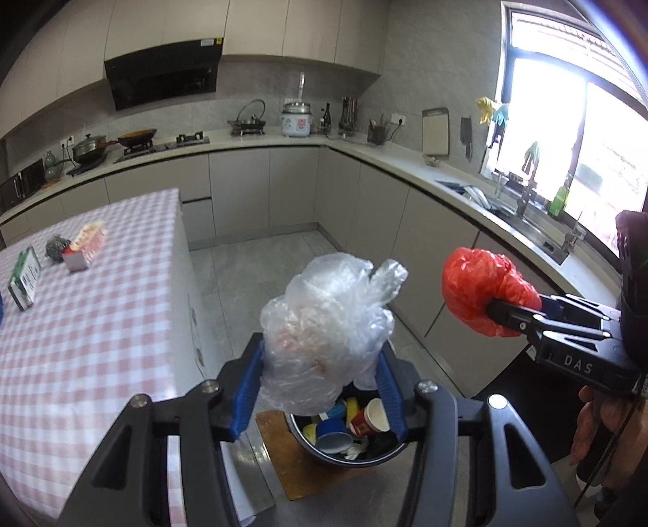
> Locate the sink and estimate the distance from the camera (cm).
(527,231), 88 centimetres
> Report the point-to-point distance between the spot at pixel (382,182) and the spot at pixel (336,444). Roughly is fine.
124 centimetres.
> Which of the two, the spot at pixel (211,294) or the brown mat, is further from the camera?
The spot at pixel (211,294).
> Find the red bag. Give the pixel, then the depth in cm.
(478,292), 15 centimetres
